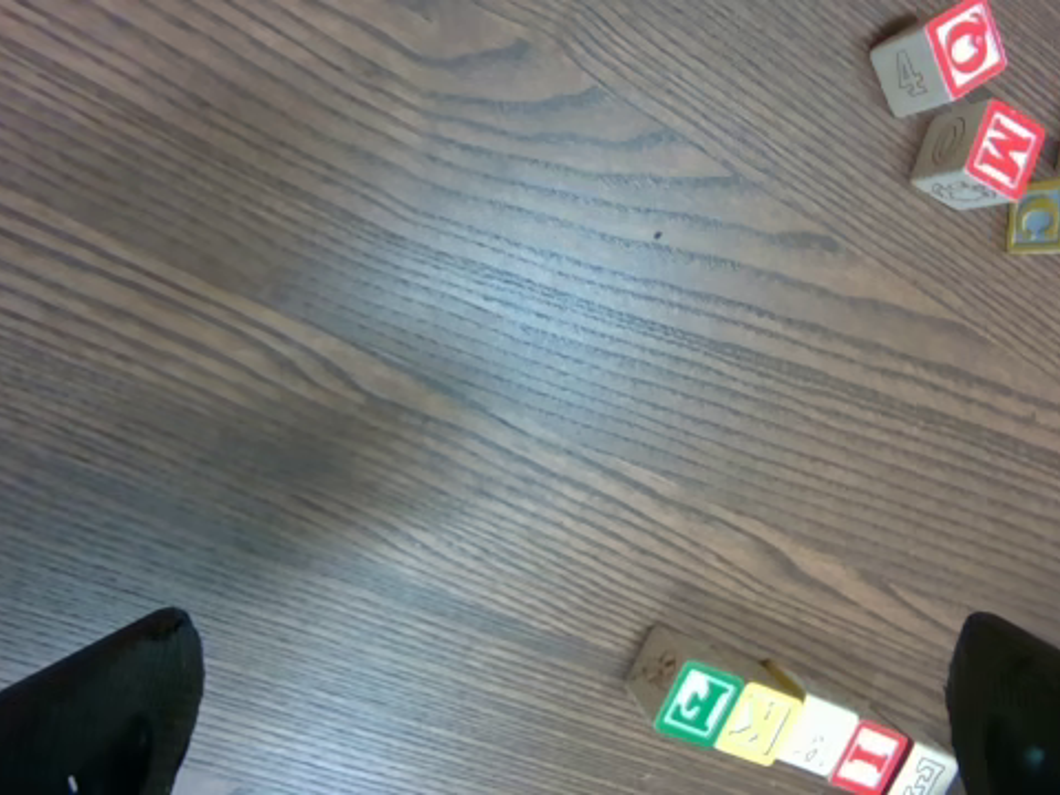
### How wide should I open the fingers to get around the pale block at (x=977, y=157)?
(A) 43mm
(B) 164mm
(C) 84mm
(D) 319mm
A

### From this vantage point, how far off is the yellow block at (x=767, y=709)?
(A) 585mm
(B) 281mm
B

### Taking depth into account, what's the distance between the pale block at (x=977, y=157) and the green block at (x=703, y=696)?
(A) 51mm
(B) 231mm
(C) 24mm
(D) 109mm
B

